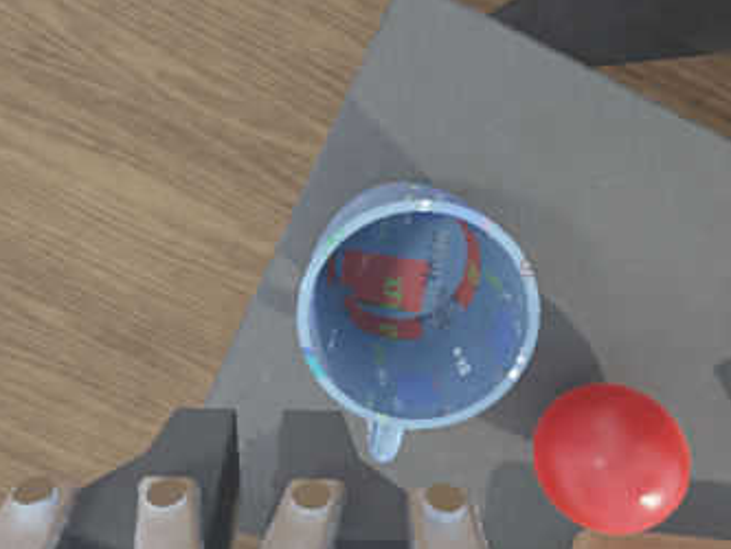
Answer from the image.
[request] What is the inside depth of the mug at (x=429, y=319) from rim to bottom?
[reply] Approx. 0.094 m
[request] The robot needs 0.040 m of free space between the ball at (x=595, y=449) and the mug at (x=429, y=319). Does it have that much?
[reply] Yes
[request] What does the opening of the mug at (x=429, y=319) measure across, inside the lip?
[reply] Approx. 0.075 m
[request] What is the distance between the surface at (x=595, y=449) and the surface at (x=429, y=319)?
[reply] Approx. 0.091 m
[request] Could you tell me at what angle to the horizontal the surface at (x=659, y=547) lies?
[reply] Approx. 90°
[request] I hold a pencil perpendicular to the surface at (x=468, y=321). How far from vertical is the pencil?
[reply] Approx. 85°
